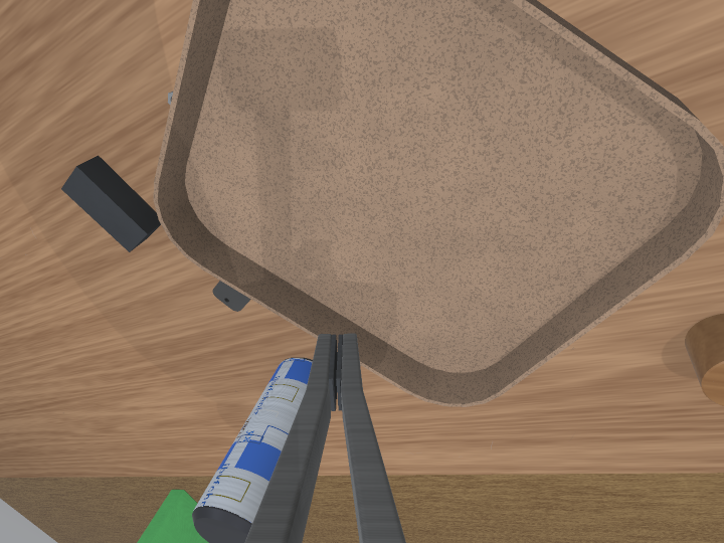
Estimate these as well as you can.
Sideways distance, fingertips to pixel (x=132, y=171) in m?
Probably 0.148 m left.
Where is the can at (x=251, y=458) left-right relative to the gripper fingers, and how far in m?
0.063 m left.
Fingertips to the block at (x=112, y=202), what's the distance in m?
It measures 0.229 m.
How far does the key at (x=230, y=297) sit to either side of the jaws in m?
0.092 m left, approximately.
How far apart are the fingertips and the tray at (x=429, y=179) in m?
The fingertips are 0.127 m from the tray at (x=429, y=179).
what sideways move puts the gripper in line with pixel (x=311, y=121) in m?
0.019 m left to line up with pixel (x=311, y=121).
